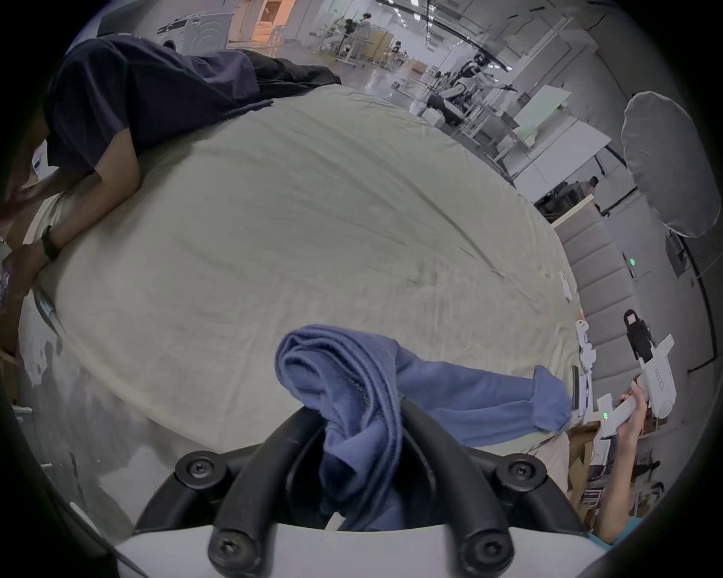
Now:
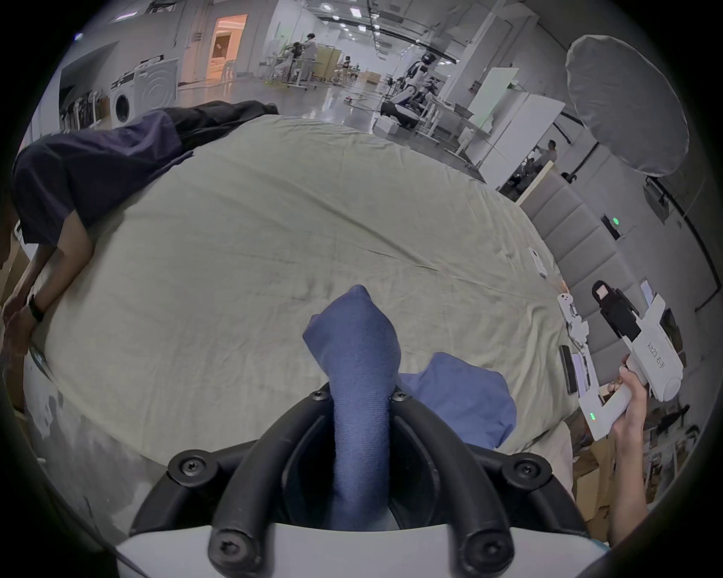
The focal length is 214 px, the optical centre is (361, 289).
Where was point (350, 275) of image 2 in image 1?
[448, 268]
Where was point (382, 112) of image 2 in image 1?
[429, 104]
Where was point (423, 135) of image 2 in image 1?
[465, 135]
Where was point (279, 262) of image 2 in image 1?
[391, 240]
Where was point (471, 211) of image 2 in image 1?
[521, 226]
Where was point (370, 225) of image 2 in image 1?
[456, 222]
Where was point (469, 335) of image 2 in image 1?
[521, 340]
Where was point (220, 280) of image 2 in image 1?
[333, 246]
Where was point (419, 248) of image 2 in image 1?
[491, 254]
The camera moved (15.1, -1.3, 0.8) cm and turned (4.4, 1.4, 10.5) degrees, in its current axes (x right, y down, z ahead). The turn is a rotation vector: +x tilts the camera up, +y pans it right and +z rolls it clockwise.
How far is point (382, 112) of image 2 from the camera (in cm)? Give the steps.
Same point in image 1: (429, 104)
Lens distortion: too large to triangulate
Depth by eye ~ 286.9 cm
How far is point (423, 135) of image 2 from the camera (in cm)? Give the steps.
Same point in image 1: (465, 135)
Lens distortion: too large to triangulate
Depth by eye ~ 310.9 cm
